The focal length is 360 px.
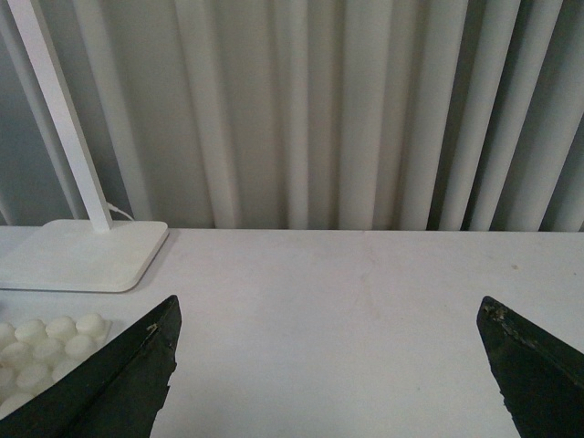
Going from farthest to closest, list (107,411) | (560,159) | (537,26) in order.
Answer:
(560,159) > (537,26) > (107,411)

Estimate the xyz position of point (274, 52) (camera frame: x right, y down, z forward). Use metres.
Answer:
(-0.026, -0.247, 0.522)

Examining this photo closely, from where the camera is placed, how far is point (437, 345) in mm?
394

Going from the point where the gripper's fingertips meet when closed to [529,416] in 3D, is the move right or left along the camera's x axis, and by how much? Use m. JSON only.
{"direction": "right", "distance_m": 0.045}

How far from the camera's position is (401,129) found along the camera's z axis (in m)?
0.58

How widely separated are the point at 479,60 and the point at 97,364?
0.57 m

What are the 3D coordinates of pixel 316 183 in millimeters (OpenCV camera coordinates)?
(41, -68, 624)

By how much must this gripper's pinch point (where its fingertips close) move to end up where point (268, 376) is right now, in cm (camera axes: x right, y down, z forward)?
(-3.2, 13.2, 26.5)

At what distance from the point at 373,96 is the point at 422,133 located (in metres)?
0.10

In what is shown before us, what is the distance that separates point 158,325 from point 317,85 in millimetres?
513

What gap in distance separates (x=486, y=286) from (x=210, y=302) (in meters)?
0.36

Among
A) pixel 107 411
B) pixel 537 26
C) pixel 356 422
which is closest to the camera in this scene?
pixel 107 411

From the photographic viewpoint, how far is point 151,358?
81mm

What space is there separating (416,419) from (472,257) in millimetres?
291

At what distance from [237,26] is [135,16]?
0.15m

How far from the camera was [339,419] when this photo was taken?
1.060 feet

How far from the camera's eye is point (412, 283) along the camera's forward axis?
488 millimetres

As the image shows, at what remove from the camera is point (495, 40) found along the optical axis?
1.543ft

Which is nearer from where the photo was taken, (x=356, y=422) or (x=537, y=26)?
(x=356, y=422)

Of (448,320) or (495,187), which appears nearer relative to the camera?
(448,320)

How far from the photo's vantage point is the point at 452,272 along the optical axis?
506 millimetres

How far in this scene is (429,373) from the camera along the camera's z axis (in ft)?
1.19

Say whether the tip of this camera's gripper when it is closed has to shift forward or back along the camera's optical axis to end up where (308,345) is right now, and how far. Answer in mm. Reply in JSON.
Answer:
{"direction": "forward", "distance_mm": 299}

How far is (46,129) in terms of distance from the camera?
565 millimetres

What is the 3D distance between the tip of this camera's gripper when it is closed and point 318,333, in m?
0.33

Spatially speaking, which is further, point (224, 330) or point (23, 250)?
point (23, 250)

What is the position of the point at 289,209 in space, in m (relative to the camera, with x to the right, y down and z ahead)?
(-0.005, -0.025, 0.647)
